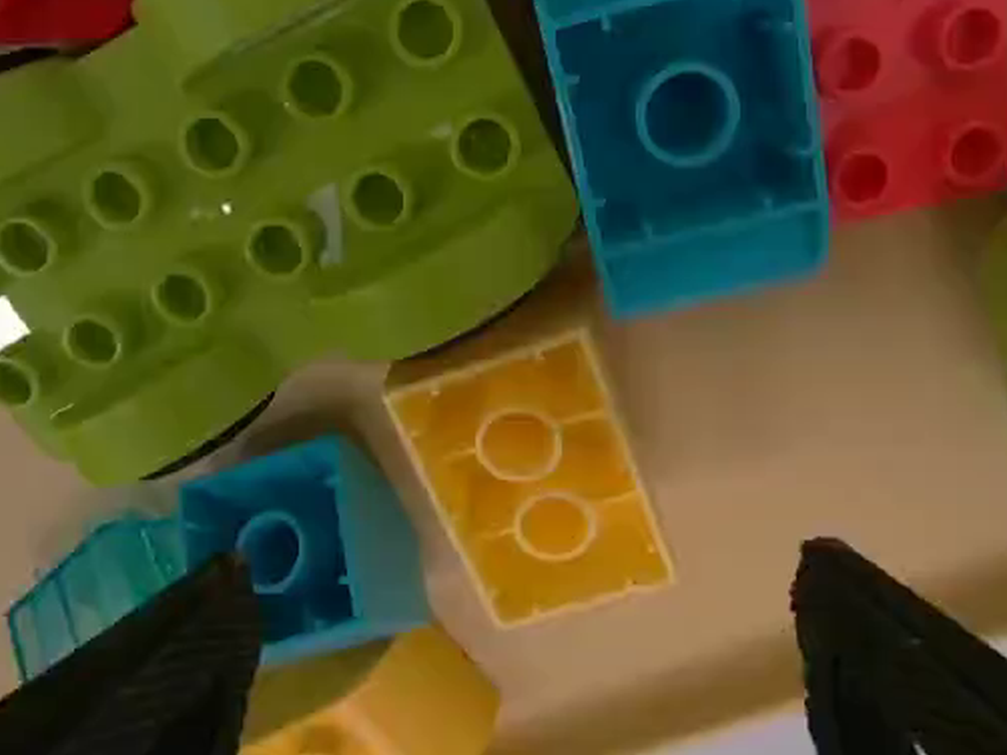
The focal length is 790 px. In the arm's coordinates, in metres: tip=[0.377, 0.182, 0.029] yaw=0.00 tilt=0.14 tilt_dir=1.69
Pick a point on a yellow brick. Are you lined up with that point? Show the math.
Yellow brick: at (528, 472)
Spot straight below the gripper: (530, 462)
Offset right in the picture: about 0.000 m
Offset up in the picture: about -0.002 m
Picture right, in the arm's axes = (cos(yaw), sin(yaw)) = (cos(0.00), sin(0.00)) = (1.000, 0.000)
Picture up, in the arm's axes = (-sin(yaw), cos(yaw)) = (0.000, 1.000)
Move = offset right * picture right + offset up * picture up = 0.000 * (1.000, 0.000) + (-0.002) * (0.000, 1.000) = (0.000, -0.002) m
Goal = tip + move = (0.377, 0.182) + (0.000, -0.002) = (0.377, 0.180) m
Distance to move = sqrt(0.000^2 + (-0.002)^2) = 0.002 m
Lined up (within 0.02 m)? 0.002 < 0.02, so yes
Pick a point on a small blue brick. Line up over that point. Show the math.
Small blue brick: at (317, 547)
Spot straight below the gripper: (530, 462)
Offset right in the picture: about -0.036 m
Offset up in the picture: about -0.020 m
Picture right, in the arm's axes = (cos(yaw), sin(yaw)) = (cos(0.00), sin(0.00)) = (1.000, 0.000)
Picture up, in the arm's axes = (-sin(yaw), cos(yaw)) = (0.000, 1.000)
Move = offset right * picture right + offset up * picture up = -0.036 * (1.000, 0.000) + (-0.020) * (0.000, 1.000) = (-0.036, -0.020) m
Goal = tip + move = (0.377, 0.182) + (-0.036, -0.020) = (0.341, 0.162) m
Distance to move = sqrt((-0.036)^2 + (-0.020)^2) = 0.041 m
Lined up already (within 0.02 m)? 0.041 >= 0.02, so no
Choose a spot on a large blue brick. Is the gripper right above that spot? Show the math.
Large blue brick: at (679, 77)
Spot straight below the gripper: (530, 462)
Offset right in the picture: about 0.021 m
Offset up in the picture: about 0.058 m
Picture right, in the arm's axes = (cos(yaw), sin(yaw)) = (cos(0.00), sin(0.00)) = (1.000, 0.000)
Picture up, in the arm's axes = (-sin(yaw), cos(yaw)) = (0.000, 1.000)
Move = offset right * picture right + offset up * picture up = 0.021 * (1.000, 0.000) + 0.058 * (0.000, 1.000) = (0.021, 0.058) m
Goal = tip + move = (0.377, 0.182) + (0.021, 0.058) = (0.398, 0.240) m
Distance to move = sqrt(0.021^2 + 0.058^2) = 0.062 m
Lined up (within 0.02 m)? 0.062 >= 0.02, so no
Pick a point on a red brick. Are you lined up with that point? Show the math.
Red brick: at (899, 5)
Spot straight below the gripper: (530, 462)
Offset right in the picture: about 0.051 m
Offset up in the picture: about 0.067 m
Picture right, in the arm's axes = (cos(yaw), sin(yaw)) = (cos(0.00), sin(0.00)) = (1.000, 0.000)
Picture up, in the arm's axes = (-sin(yaw), cos(yaw)) = (0.000, 1.000)
Move = offset right * picture right + offset up * picture up = 0.051 * (1.000, 0.000) + 0.067 * (0.000, 1.000) = (0.051, 0.067) m
Goal = tip + move = (0.377, 0.182) + (0.051, 0.067) = (0.428, 0.249) m
Distance to move = sqrt(0.051^2 + 0.067^2) = 0.084 m
Lined up (within 0.02 m)? 0.084 >= 0.02, so no
